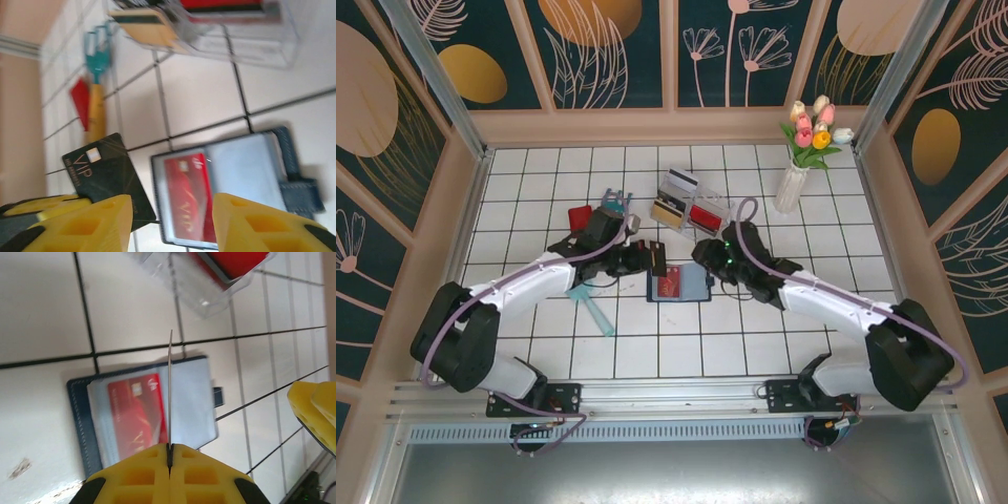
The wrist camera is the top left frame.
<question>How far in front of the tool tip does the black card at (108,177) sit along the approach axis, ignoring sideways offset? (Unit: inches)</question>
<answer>2.9</answer>
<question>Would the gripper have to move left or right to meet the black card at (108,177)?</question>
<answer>left</answer>
